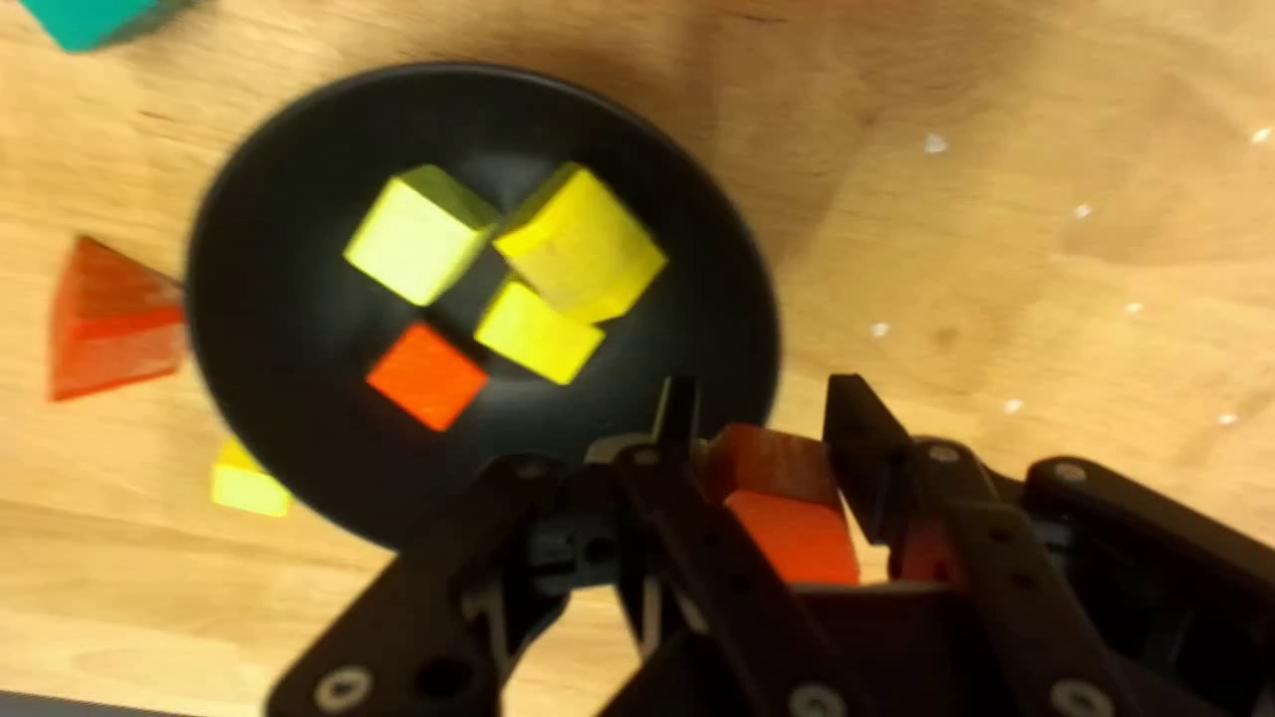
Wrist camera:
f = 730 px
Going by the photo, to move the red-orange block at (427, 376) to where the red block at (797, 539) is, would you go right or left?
right

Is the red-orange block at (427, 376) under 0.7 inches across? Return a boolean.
False

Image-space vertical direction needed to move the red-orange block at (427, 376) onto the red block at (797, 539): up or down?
down

